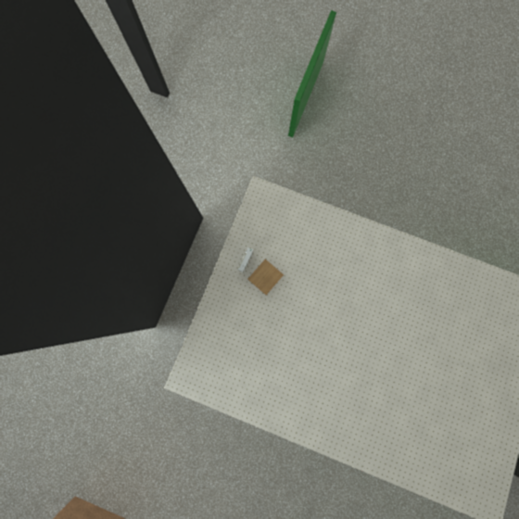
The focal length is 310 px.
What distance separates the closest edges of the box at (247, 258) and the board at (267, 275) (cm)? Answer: approx. 2.3 cm
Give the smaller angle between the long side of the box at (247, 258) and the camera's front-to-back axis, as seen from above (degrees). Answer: approx. 24°
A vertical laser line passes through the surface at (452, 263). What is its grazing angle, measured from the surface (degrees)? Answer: approx. 90°
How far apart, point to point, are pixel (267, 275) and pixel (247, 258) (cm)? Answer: approx. 8.0 cm
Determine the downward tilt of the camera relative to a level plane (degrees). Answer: approx. 81°
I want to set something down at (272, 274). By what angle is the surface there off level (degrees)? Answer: approx. 1°
